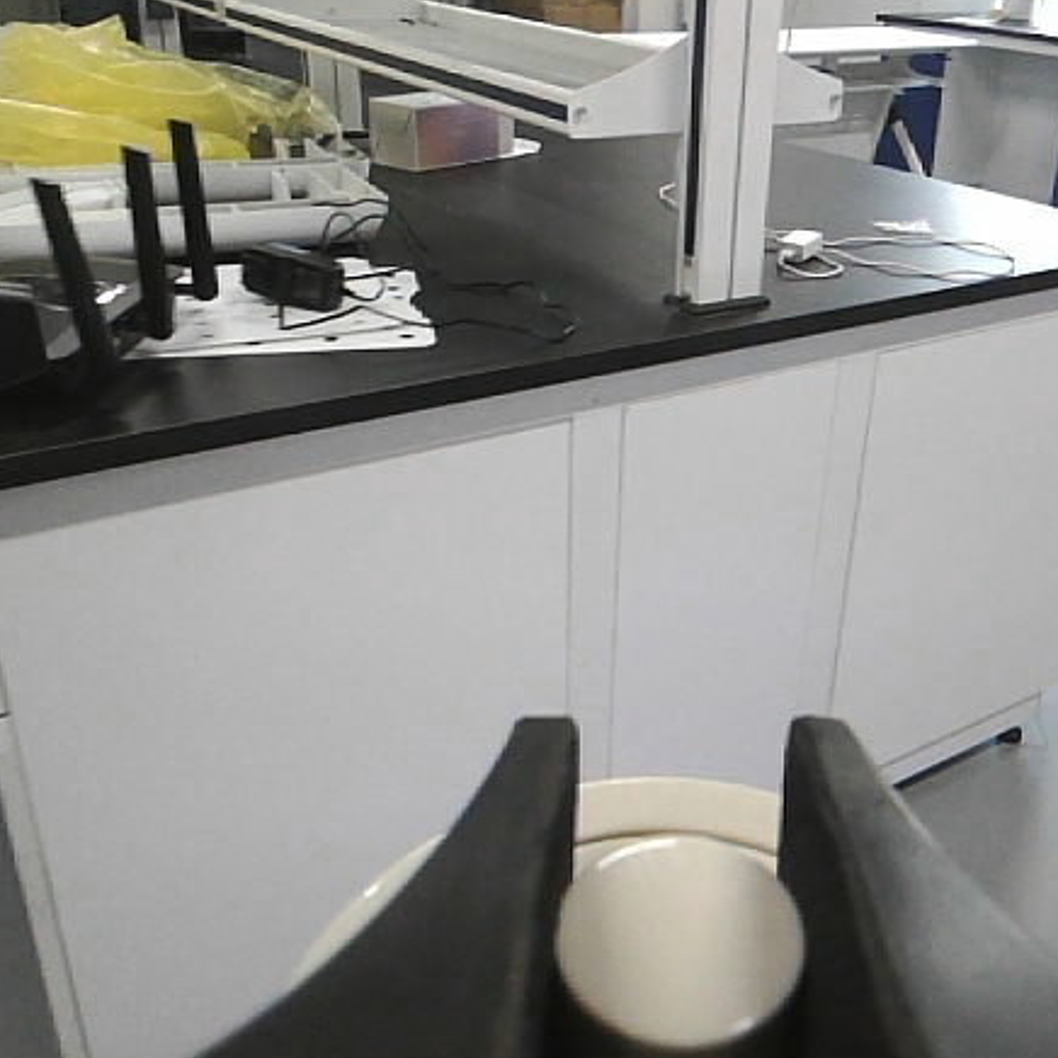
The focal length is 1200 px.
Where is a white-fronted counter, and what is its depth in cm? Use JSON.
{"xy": [629, 525], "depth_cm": 123.1}
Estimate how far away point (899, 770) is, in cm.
170.8
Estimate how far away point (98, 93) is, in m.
1.535
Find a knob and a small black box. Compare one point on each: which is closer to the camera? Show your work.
Knob: at (680, 952), depth ≈ 9.3 cm
Small black box: at (292, 275), depth ≈ 113.2 cm
Depths: 9.3 < 113.2
Answer: knob
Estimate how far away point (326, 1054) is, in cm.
7.4
